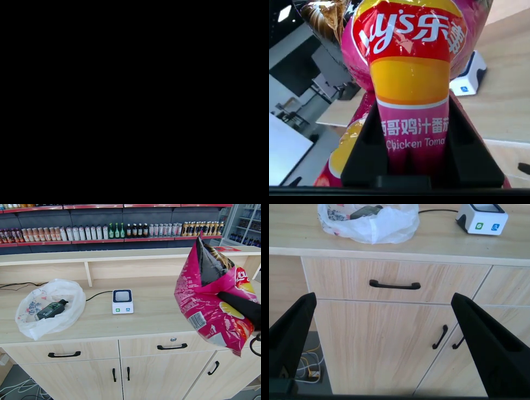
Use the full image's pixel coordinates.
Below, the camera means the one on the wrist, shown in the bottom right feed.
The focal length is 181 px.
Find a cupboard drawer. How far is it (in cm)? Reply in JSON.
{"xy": [394, 280], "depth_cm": 46.0}
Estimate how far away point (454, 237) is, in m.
0.492
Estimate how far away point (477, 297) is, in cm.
50.1
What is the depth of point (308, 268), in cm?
43.2
